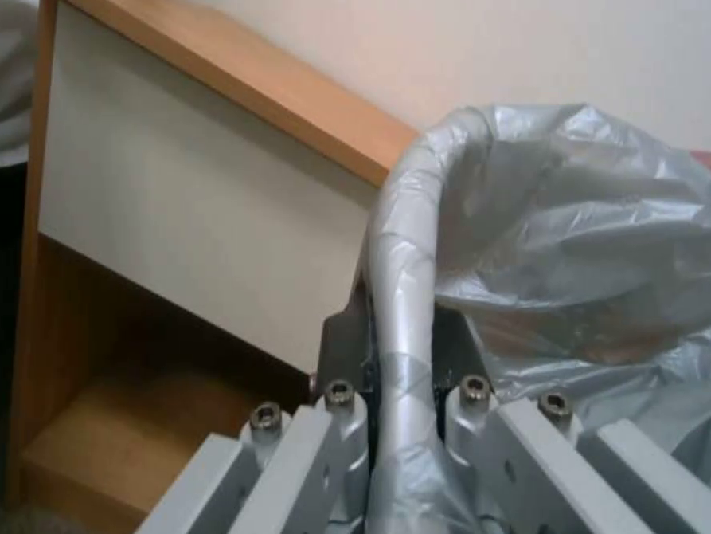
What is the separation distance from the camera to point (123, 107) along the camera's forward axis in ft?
1.038

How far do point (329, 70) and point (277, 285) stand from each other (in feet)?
1.159

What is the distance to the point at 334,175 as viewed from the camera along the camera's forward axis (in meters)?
0.323

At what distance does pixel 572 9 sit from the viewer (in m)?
0.572

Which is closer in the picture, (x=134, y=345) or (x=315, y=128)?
(x=315, y=128)

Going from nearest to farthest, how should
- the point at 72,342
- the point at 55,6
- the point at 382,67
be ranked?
the point at 55,6 < the point at 72,342 < the point at 382,67

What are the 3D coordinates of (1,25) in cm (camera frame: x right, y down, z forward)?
(-30.5, -15.6, 33.7)

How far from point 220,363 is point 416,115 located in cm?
44.4

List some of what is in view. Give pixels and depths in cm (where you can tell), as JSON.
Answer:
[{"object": "table", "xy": [176, 192], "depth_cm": 33.5}, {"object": "garbage bag", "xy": [582, 247]}]

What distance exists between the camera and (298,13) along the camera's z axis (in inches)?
23.22

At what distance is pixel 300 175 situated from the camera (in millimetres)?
324

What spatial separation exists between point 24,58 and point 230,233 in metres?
0.235

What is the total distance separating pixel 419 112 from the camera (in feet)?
2.053

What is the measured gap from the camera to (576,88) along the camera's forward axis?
60.3 centimetres

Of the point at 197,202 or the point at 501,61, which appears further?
the point at 501,61

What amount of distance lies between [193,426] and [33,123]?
34.4cm

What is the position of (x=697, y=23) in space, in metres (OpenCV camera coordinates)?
(0.500, -0.267, 0.566)

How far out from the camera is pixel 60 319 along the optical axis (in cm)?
42.6
